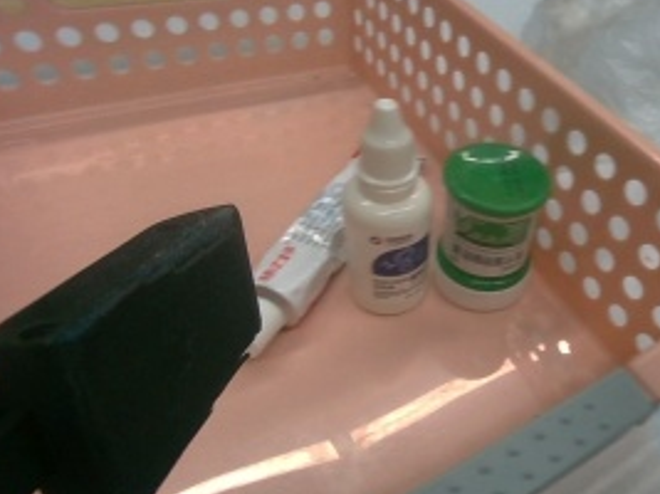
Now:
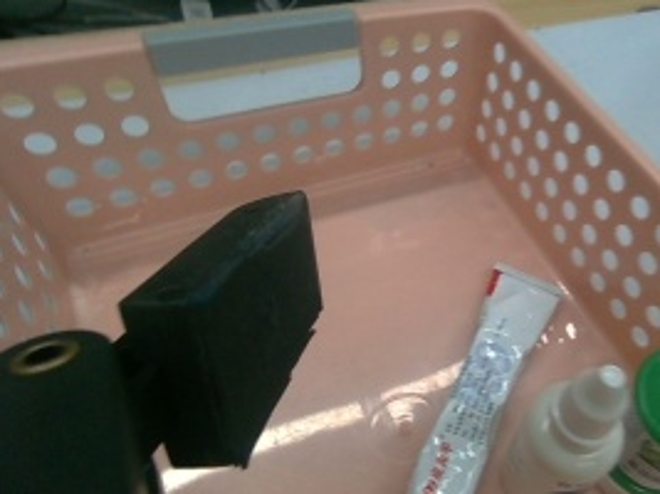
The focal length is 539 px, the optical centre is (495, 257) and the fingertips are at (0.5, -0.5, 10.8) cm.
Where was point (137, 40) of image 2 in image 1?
out of view
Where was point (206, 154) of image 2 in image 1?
[86, 44]
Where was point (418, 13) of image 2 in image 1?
out of view
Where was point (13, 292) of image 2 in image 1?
out of view
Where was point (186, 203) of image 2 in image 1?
[72, 94]
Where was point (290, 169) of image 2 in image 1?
[176, 70]
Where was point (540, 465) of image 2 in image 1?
[355, 226]
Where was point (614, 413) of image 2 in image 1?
[399, 140]
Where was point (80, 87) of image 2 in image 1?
out of view
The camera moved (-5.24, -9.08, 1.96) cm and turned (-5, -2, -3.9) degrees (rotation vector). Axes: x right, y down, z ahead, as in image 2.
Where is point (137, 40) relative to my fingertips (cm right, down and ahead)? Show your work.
Match in image 1: out of view, so can't triangulate
Depth by eye ≈ 19.0 cm
Right of the camera ≈ -12.8 cm
Down from the camera ≈ -7.8 cm
From the fingertips = (right, down, depth) - fingertips = (-12.8, -7.8, 19.0) - (0.5, -0.5, 10.8) = (-13.3, -7.3, 8.2) cm
Is that point where the fingertips would close? no
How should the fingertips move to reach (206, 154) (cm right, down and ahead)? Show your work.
Match in image 1: (86, 44)
Lens distortion: small
Corrected for the turn = (86, 44) rotated by (5, 2, 3.9) degrees = (116, -34)
Disparity in y = -34 - 154 = -188 px
Pixels from centre = -34 - 257 = -291 px
Depth = (focal length × move down - pixels from centre × move ahead) / disparity = (539 × (-9.08) - (-291) × 1.96) / (-188) = (-4894.12 - (-570.36)) / (-188) = -4323.76 / (-188) = 23.0 cm
Right of the camera = (x - centre x) × depth / focal length = (206 - 495) × 23.0 / 539 = -12.3 cm
Down from the camera = (y - centre y) × depth / focal length = (154 - 257) × 23.0 / 539 = -4.4 cm
From the fingertips = (right, down, depth) - fingertips = (-12.3, -4.4, 23.0) - (0.5, -0.5, 10.8) = (-12.8, -3.9, 12.2) cm
Is that point where the fingertips would close? no
